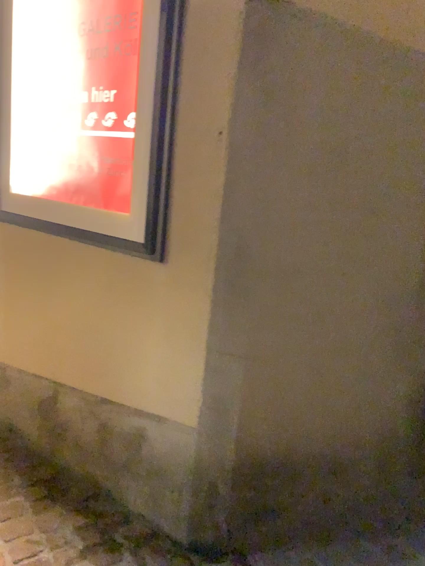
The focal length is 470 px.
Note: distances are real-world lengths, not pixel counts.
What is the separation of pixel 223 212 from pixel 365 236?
50 cm

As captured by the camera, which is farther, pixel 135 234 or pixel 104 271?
pixel 104 271

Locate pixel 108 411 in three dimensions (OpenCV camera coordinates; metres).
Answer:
(-0.40, 0.52, 1.81)

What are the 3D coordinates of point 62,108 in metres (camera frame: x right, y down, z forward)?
(-0.63, -0.71, 1.97)

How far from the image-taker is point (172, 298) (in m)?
1.51

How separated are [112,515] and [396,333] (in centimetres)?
123

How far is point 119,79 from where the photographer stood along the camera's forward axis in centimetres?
169

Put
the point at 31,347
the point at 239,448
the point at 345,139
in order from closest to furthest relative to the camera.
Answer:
the point at 345,139 < the point at 239,448 < the point at 31,347

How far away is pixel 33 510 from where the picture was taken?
1.73 m

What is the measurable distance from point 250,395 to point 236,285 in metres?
0.35

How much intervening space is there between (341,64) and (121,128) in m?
0.79

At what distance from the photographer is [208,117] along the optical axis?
1.35 meters

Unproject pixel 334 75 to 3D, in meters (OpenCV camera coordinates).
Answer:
(0.35, -0.57, 1.32)

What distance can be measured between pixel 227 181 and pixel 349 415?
3.18ft

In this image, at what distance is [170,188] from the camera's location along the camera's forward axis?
4.74 feet

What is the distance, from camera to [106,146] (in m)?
1.78

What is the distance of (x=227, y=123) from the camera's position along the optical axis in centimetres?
131

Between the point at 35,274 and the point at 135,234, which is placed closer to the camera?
the point at 135,234

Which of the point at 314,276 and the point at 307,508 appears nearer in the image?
the point at 314,276

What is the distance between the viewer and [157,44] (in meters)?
1.40

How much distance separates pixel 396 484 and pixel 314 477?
0.47 meters

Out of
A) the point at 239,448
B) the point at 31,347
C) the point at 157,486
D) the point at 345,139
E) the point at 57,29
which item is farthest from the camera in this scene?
the point at 31,347

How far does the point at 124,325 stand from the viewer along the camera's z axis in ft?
5.53
